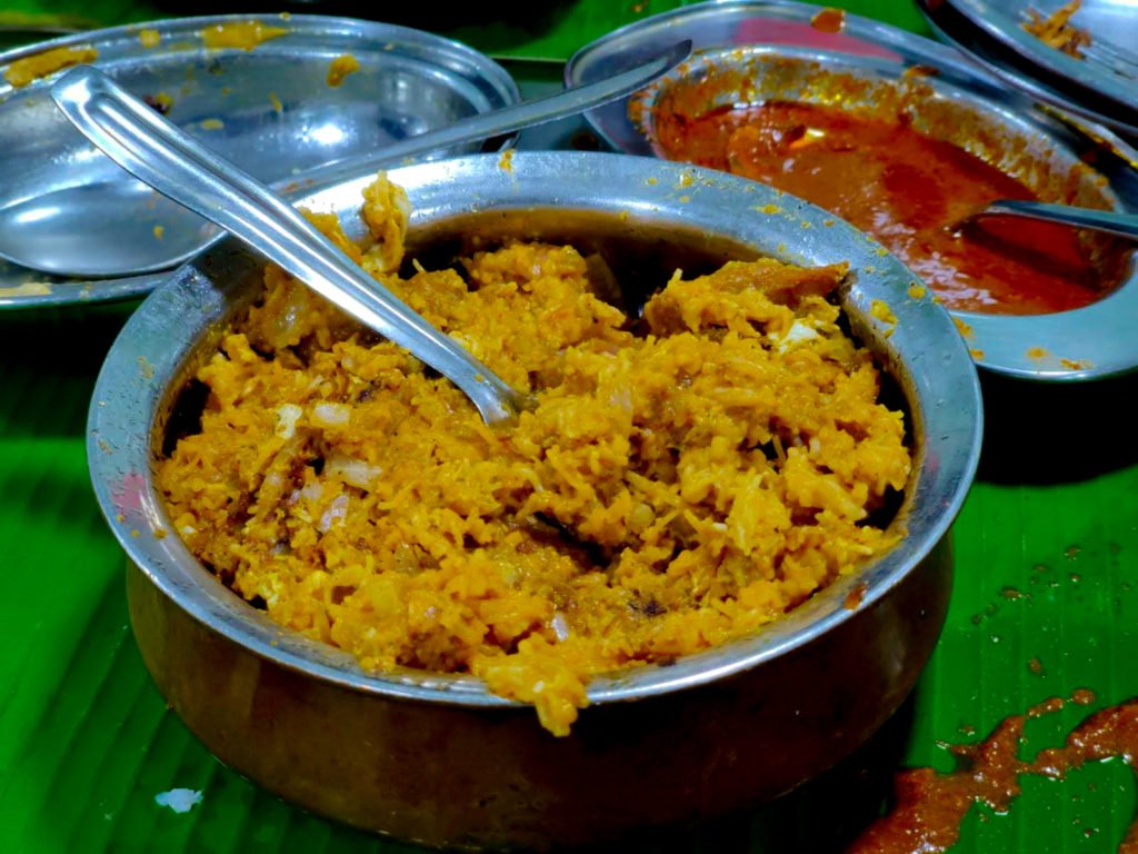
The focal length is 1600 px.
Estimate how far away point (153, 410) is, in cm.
26.0
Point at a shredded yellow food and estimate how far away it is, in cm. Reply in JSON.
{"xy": [550, 496], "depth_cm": 24.8}
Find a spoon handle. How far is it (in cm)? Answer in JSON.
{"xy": [263, 227], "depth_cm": 27.0}
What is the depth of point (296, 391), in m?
0.273
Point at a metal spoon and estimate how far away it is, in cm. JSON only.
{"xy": [188, 235], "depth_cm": 37.7}
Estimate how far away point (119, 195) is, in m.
0.401
